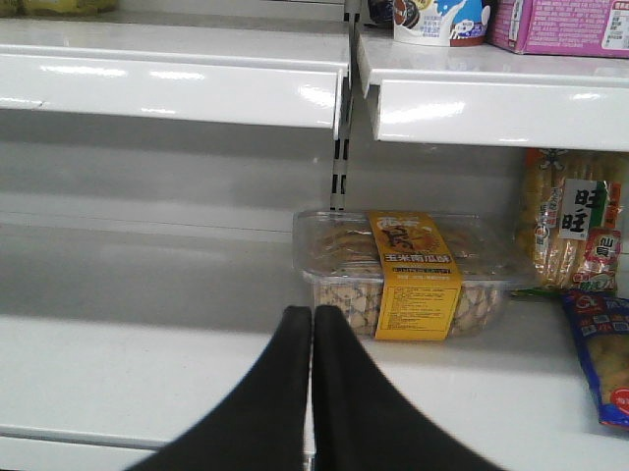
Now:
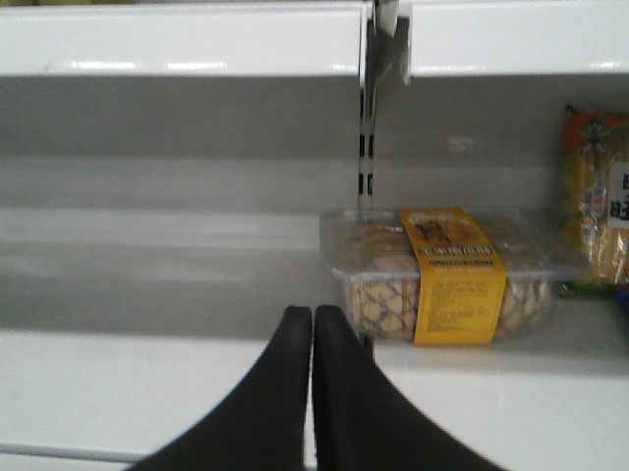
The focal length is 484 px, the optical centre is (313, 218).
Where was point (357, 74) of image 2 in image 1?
[331, 127]
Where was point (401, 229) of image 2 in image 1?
[369, 233]
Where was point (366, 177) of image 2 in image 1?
[339, 177]
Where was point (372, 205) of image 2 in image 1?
[344, 205]
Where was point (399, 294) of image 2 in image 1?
[364, 295]
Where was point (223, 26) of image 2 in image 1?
[212, 74]
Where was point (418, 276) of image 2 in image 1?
[381, 280]
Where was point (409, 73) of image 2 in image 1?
[377, 136]
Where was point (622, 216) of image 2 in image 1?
[573, 228]
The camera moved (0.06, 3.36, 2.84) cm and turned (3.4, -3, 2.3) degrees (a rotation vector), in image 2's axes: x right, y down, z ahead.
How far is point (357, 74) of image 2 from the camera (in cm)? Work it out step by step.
In image 1: (331, 127)
Lens distortion: small
Corrected for the turn = (331, 127) rotated by (-3.4, 3, -2.3) degrees = (353, 155)
Parallax in y = 155 - 74 = 81 px
Pixels from centre = 155 - 218 = -63 px
Depth = (focal length · move down - pixels from centre · move ahead) / parallax = (484 · 3.36 - (-63) · 2.84) / 81 = (1626.24 - (-178.92)) / 81 = 1805.16 / 81 = 22.3 cm
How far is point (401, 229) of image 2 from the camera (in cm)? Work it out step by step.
In image 1: (369, 233)
Lens distortion: small
Corrected for the turn = (369, 233) rotated by (-3.4, 3, -2.3) degrees = (396, 259)
Parallax in y = 259 - 229 = 30 px
Pixels from centre = 259 - 218 = 41 px
Depth = (focal length · move down - pixels from centre · move ahead) / parallax = (484 · 3.36 - 41 · 2.84) / 30 = (1626.24 - 116.44) / 30 = 1509.8 / 30 = 50.3 cm
